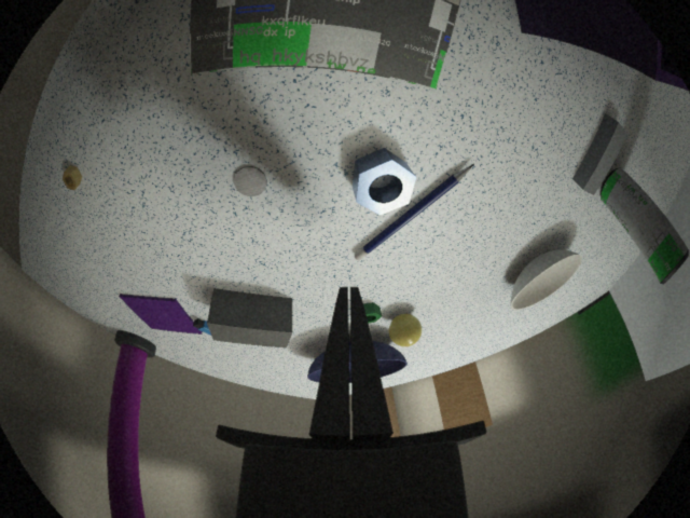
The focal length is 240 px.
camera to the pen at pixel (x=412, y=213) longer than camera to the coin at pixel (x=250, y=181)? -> yep
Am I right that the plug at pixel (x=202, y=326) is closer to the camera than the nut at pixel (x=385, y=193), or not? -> nope
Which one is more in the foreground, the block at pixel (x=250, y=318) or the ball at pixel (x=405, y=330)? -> the block
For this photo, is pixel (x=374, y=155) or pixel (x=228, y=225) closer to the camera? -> pixel (x=374, y=155)
